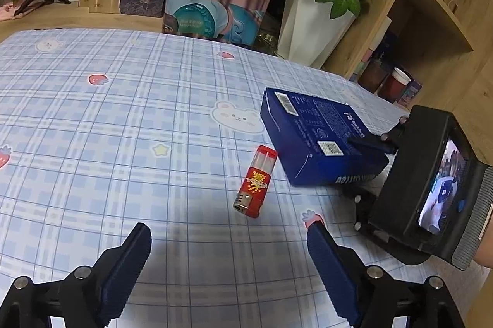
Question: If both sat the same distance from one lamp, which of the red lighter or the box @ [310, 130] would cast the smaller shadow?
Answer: the red lighter

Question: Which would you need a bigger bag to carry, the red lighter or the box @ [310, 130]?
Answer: the box

